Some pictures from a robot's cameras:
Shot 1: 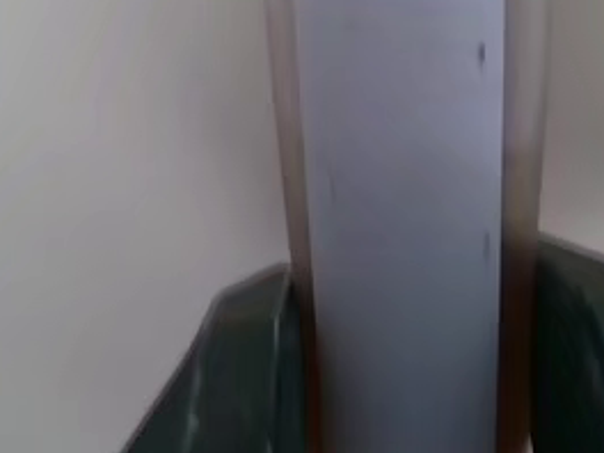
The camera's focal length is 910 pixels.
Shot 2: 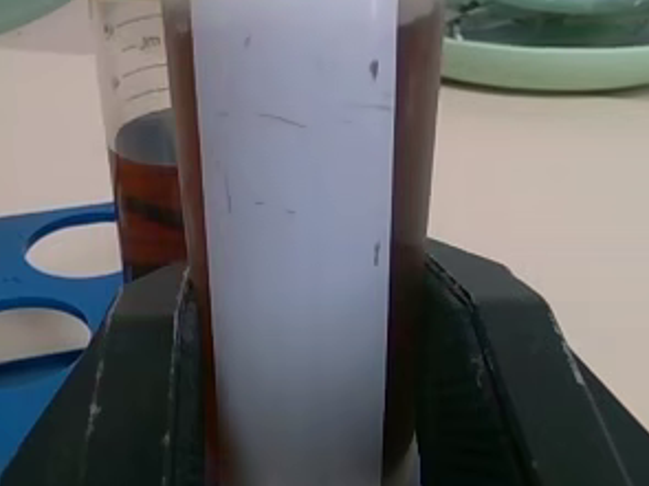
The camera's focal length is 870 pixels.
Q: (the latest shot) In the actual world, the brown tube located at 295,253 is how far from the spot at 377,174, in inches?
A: 0.4 in
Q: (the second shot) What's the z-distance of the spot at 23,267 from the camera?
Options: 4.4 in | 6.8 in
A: 6.8 in
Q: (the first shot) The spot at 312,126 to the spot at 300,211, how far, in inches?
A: 0.3 in
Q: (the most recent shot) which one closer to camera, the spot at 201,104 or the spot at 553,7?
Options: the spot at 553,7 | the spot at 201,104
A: the spot at 201,104
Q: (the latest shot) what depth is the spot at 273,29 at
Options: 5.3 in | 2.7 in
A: 2.7 in
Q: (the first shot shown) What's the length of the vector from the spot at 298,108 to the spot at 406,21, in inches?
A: 0.5 in
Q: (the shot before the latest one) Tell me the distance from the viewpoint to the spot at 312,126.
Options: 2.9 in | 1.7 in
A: 2.9 in
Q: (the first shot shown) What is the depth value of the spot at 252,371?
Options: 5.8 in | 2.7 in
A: 2.7 in
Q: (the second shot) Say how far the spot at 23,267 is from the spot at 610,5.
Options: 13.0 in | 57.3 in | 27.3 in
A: 13.0 in
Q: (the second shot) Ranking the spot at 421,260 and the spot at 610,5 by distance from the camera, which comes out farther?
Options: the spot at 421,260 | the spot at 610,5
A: the spot at 610,5
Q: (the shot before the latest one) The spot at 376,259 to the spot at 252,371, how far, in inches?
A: 0.6 in
